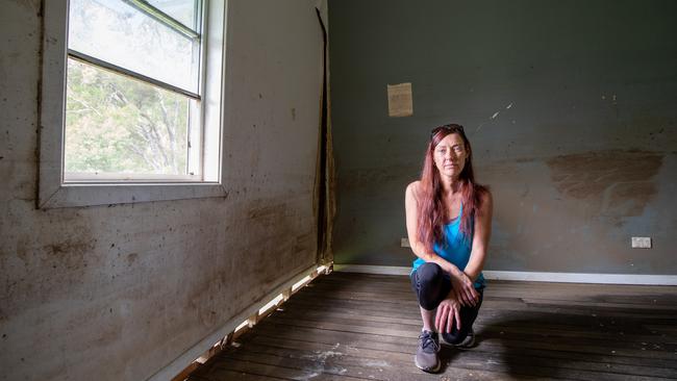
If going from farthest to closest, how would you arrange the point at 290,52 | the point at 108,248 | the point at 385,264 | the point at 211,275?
the point at 385,264, the point at 290,52, the point at 211,275, the point at 108,248

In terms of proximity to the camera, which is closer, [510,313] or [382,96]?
[510,313]

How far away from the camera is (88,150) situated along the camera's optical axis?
112 centimetres

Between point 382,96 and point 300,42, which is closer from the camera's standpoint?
point 300,42

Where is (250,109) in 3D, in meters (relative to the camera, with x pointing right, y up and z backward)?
(-0.54, 0.50, -1.94)

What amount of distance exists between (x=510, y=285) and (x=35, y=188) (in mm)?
3127

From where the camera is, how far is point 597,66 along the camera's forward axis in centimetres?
280

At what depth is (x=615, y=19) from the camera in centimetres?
278

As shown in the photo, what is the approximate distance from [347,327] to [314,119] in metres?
1.94

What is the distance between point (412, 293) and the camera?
2.58m

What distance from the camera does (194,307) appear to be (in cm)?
149

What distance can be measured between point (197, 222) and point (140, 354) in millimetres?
573

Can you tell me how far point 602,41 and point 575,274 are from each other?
2.10 metres

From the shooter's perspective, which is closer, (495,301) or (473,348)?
(473,348)

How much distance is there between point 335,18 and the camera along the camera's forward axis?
3.38m

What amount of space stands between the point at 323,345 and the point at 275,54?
6.39ft

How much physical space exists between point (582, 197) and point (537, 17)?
1.71 meters

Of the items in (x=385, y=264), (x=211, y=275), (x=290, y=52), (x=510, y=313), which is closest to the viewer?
(x=211, y=275)

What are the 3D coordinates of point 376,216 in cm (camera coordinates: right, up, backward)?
(39, -26, -324)

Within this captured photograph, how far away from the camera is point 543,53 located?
2.90m

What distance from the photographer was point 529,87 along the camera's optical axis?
115 inches

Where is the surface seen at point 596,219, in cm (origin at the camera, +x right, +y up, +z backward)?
(231, -26, -280)

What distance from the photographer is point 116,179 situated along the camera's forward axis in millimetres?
1207
